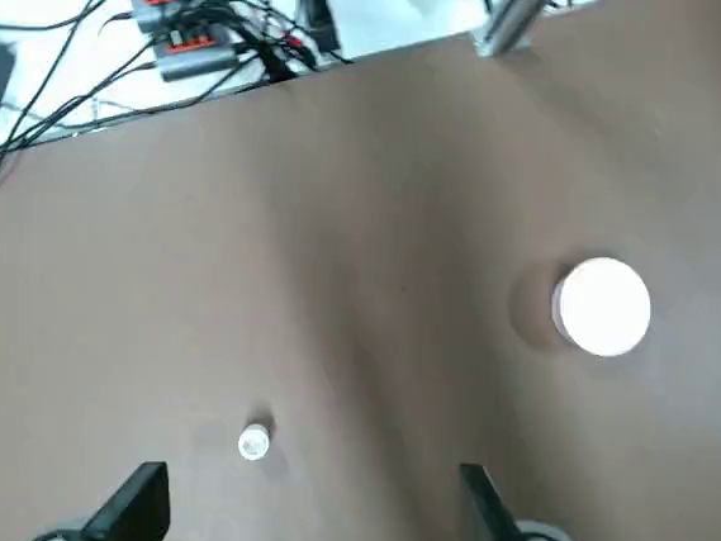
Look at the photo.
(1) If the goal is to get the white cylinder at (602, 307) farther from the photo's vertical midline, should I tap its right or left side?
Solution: Left.
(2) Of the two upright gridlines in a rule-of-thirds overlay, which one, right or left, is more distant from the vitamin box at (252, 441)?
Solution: Right.
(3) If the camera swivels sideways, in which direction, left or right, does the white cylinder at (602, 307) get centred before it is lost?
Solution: Right.
